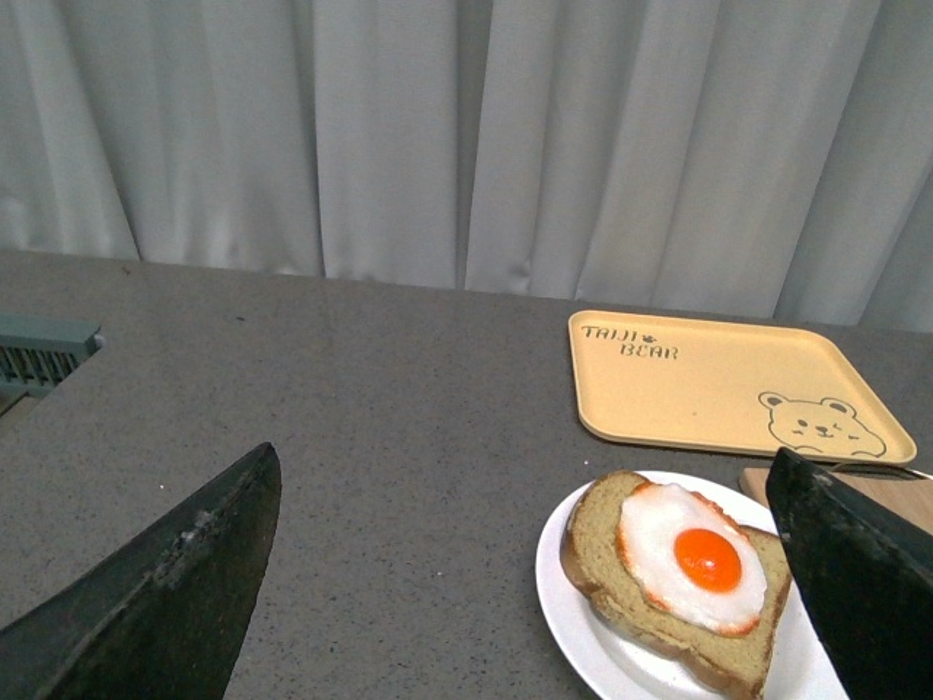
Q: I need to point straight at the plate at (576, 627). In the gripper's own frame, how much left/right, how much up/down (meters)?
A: right: 0.056 meters / down: 0.246 meters
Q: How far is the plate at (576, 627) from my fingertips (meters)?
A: 0.289 meters
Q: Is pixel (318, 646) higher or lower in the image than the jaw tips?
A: lower
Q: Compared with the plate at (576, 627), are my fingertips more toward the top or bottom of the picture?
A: top
